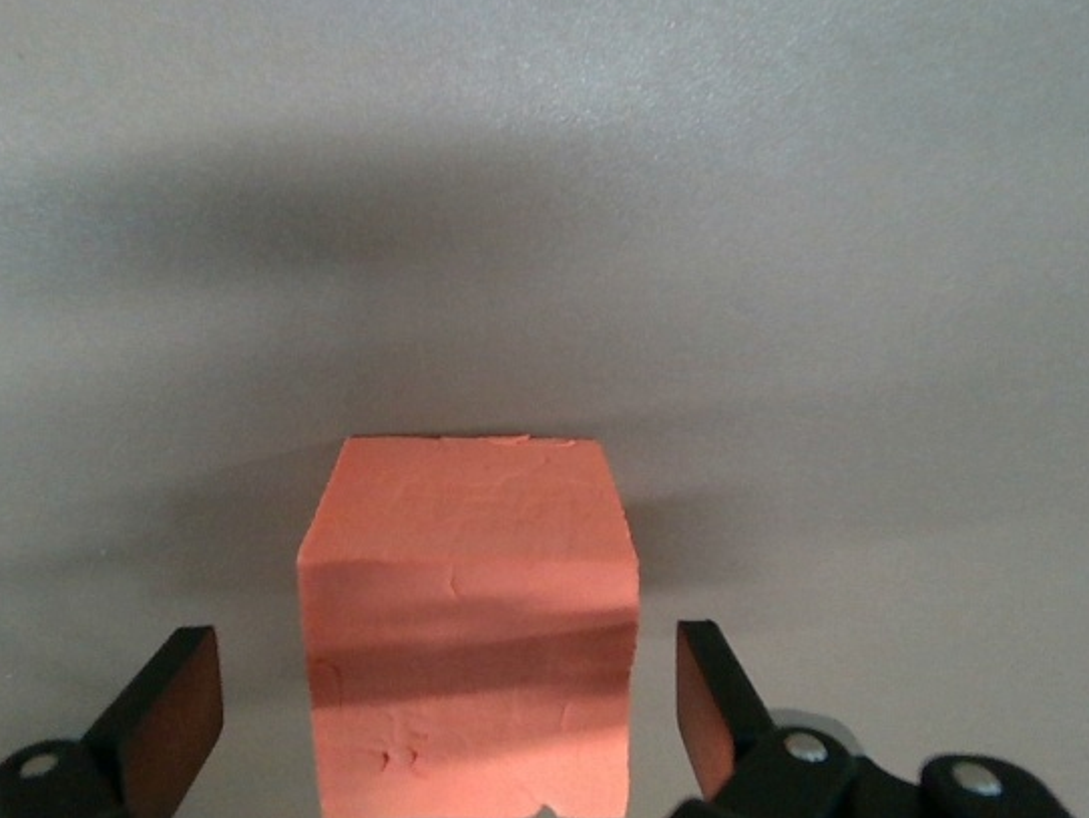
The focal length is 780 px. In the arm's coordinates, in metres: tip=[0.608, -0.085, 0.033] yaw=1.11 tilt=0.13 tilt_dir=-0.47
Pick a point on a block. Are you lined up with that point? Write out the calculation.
Block: pixel (469, 644)
Going straight down, the gripper lands at: (450, 639)
Gap right in the picture ≈ 0.005 m
Gap up in the picture ≈ 0.016 m
Picture right, in the arm's axes = (cos(yaw), sin(yaw)) = (cos(1.11), sin(1.11)) = (0.445, 0.896)
Picture up, in the arm's axes = (-sin(yaw), cos(yaw)) = (-0.896, 0.445)
Move = gap right · picture right + gap up · picture up = 0.005 · (0.445, 0.896) + 0.016 · (-0.896, 0.445) = (-0.012, 0.012) m
New position = tip + move = (0.608, -0.085) + (-0.012, 0.012) = (0.596, -0.073) m
Distance to move = √((-0.012)² + 0.012²) = 0.017 m
Lined up (within 0.02 m)? 0.017 < 0.02, so yes
